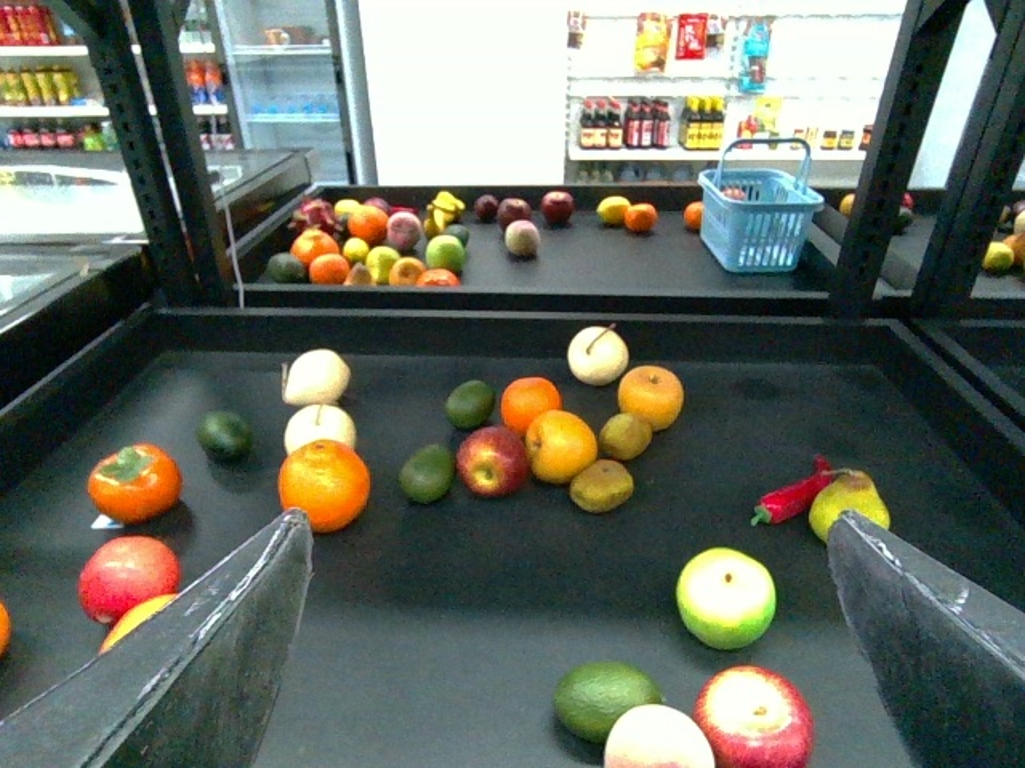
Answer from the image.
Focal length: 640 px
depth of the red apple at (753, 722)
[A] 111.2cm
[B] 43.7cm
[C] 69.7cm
[B] 43.7cm
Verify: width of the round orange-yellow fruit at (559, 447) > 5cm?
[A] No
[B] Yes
[B] Yes
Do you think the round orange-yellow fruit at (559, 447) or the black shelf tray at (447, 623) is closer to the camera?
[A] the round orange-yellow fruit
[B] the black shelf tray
[B] the black shelf tray
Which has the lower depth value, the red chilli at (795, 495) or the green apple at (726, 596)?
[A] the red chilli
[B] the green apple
[B] the green apple
